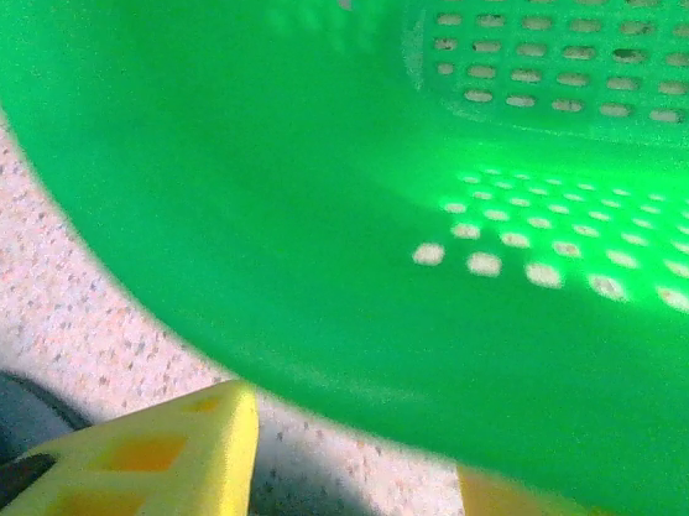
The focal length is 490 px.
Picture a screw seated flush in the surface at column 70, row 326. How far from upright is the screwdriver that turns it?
0 deg
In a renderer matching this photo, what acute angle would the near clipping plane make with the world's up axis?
69 deg
